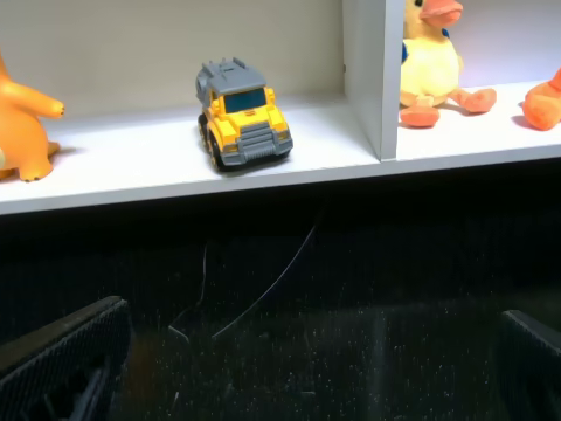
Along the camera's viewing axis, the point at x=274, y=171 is 30.0 cm out.
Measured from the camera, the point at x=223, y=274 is 34.3 cm away.
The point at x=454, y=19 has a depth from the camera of 31.8 cm.
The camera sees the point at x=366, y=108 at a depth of 32.1 cm.
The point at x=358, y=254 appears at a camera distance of 34.4 cm.
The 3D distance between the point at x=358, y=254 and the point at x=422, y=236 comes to 6.6 cm.
